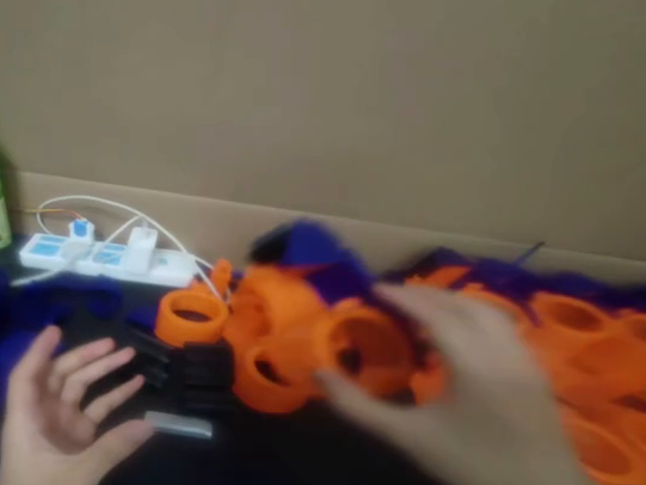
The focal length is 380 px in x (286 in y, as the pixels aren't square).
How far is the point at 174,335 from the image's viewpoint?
14.43 inches

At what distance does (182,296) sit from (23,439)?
0.253m

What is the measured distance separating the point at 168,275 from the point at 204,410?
0.227 metres

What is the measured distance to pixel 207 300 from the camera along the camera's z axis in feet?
1.307

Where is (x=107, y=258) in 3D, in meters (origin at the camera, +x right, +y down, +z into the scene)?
(-0.252, 0.016, 0.427)

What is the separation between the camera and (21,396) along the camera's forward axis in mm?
164

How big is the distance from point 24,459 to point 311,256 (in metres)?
0.231

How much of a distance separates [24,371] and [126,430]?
8.5cm

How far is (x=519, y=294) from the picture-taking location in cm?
55.3

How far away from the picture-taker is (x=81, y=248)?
16.45 inches

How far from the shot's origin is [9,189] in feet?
1.302

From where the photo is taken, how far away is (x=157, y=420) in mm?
281

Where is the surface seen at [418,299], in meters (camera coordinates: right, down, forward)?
(0.049, 0.042, 0.245)

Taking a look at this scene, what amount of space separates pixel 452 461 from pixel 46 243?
46.9cm

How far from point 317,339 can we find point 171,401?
0.571 ft

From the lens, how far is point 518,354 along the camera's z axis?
0.230 m

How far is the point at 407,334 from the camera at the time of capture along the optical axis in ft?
0.839

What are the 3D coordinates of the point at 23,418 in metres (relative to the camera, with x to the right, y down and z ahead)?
(-0.158, 0.128, 0.156)
